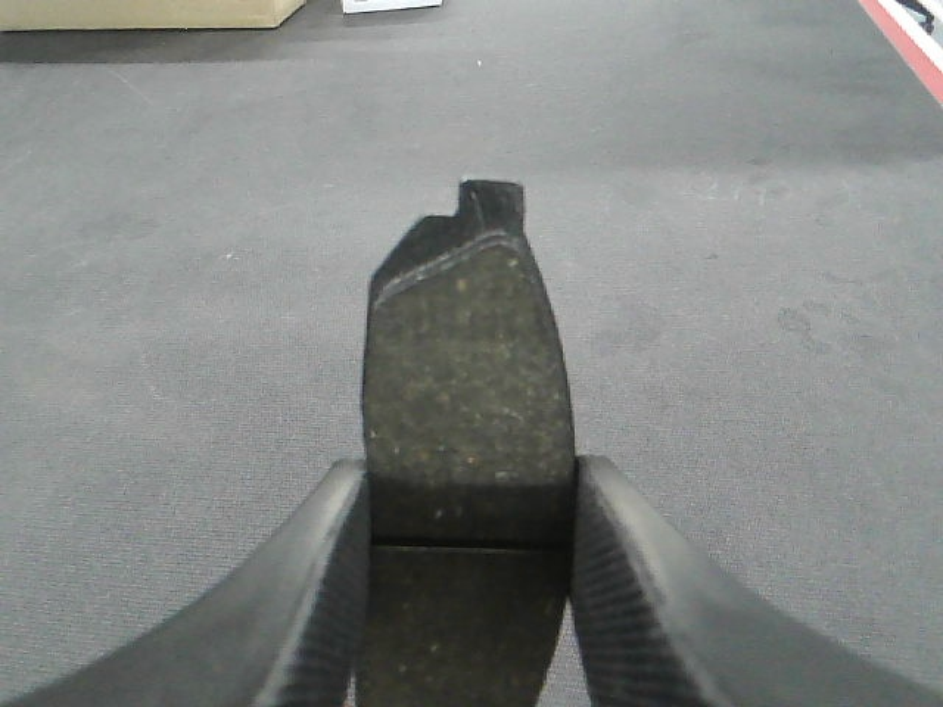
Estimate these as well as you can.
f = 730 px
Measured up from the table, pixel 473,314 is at 0.238 m.
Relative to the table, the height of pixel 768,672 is 0.252 m.
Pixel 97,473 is 0.000 m above the table.
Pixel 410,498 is 0.218 m above the table.
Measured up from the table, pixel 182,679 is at 0.255 m.
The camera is 0.318 m above the table.
